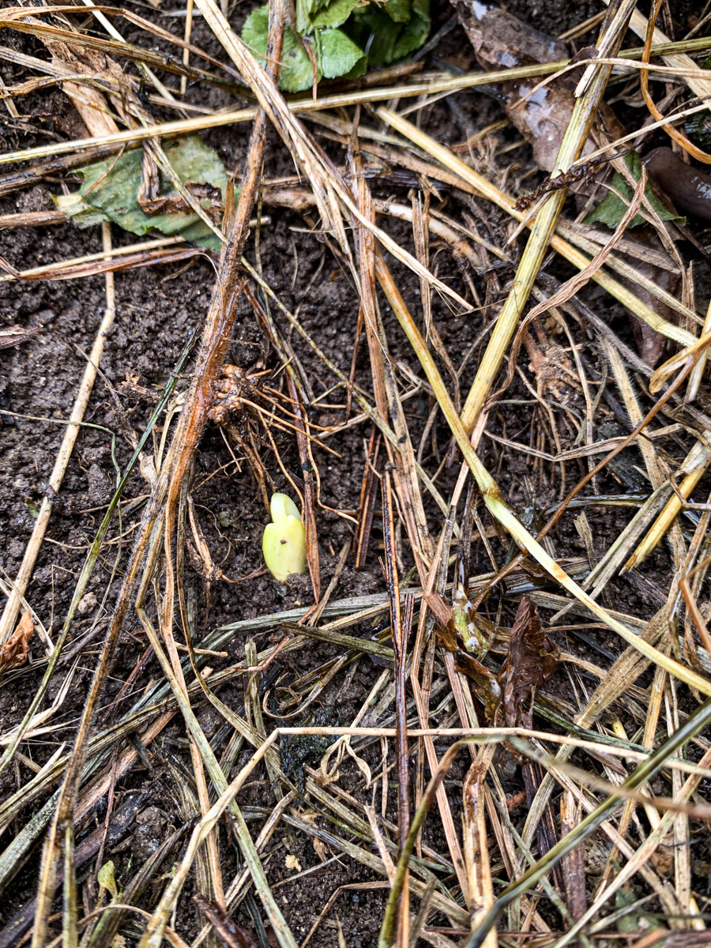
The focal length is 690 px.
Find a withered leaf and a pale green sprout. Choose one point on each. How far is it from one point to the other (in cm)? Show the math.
Withered leaf: pixel (525, 664), depth ≈ 14.6 cm
Pale green sprout: pixel (284, 539), depth ≈ 15.6 cm
Gap in the image plane ≈ 5.8 cm
Depth gap = 15.6 − 14.6 = 1.0 cm
Distance = √(gap in the image plane² + depth gap²) = √(5.8² + 1.0²) = 5.9 cm
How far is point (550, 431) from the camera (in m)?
0.163
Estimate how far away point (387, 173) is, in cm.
17.0
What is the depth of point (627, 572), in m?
0.154
